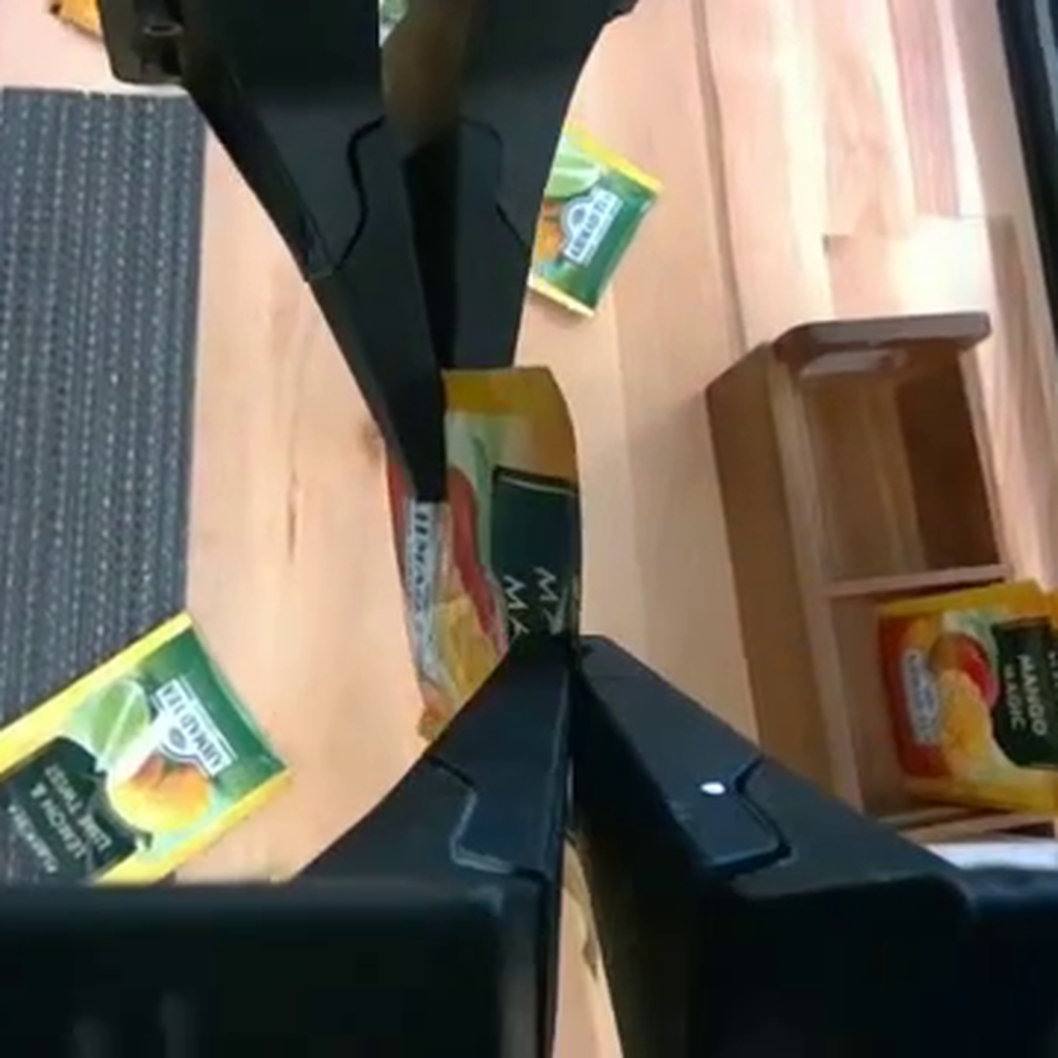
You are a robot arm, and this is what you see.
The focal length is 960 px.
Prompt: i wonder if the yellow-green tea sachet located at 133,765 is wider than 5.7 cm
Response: yes

